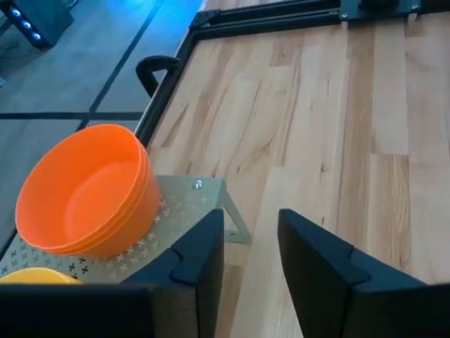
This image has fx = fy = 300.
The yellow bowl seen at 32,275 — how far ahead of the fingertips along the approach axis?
7.2cm
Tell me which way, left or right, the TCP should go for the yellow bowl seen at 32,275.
left
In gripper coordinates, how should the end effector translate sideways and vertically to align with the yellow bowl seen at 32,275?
14.2cm left / 8.1cm down
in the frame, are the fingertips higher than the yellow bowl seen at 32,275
yes
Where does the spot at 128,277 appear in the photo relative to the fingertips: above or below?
below
